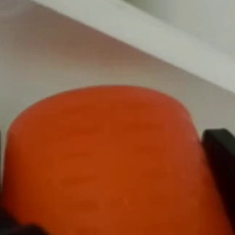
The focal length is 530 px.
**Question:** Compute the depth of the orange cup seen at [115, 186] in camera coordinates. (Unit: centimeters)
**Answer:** 13.6 centimeters.

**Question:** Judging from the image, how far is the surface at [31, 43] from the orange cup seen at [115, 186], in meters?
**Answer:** 0.064 meters.

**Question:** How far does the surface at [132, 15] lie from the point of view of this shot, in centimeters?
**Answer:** 17.6 centimeters.

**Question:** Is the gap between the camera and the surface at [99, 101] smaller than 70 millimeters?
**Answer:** No.

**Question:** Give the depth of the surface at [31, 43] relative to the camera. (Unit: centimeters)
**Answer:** 17.5 centimeters.

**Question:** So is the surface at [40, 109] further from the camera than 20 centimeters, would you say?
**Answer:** No.

